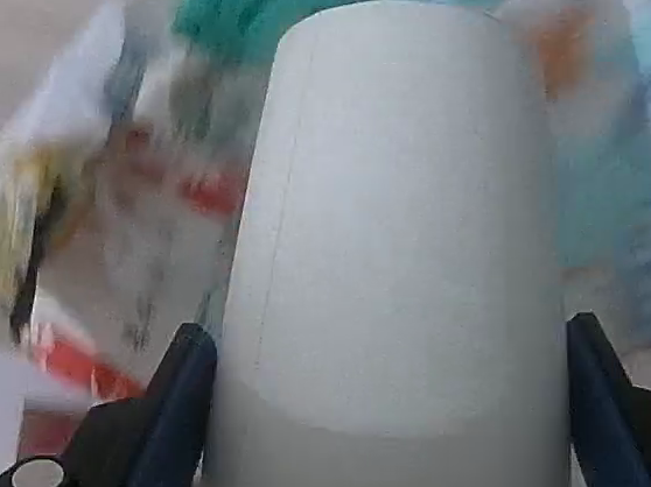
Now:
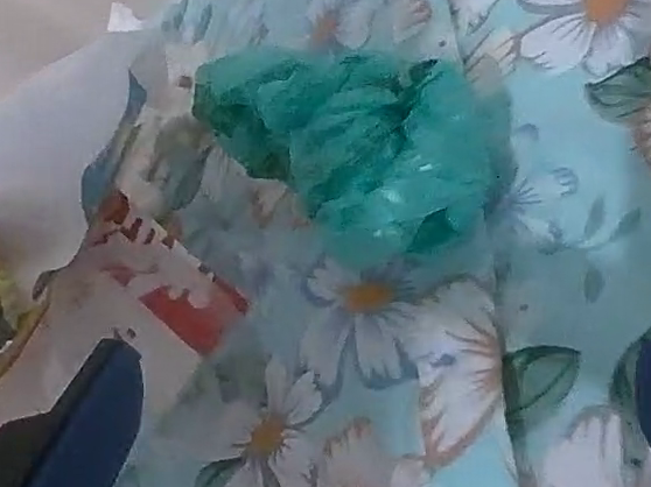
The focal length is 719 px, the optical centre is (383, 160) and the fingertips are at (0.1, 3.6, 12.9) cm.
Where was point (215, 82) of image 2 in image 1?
[181, 14]
